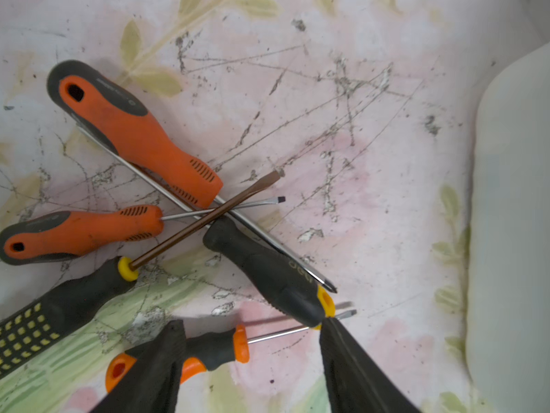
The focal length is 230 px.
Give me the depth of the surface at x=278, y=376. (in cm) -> 15.9
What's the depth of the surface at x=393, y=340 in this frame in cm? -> 17.2
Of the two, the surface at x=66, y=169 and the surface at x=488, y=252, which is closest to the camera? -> surface at x=66, y=169
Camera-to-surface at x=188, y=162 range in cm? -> 12.6
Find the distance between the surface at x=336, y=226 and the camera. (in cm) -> 16.2
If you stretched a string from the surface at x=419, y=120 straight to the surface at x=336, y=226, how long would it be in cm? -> 9.1
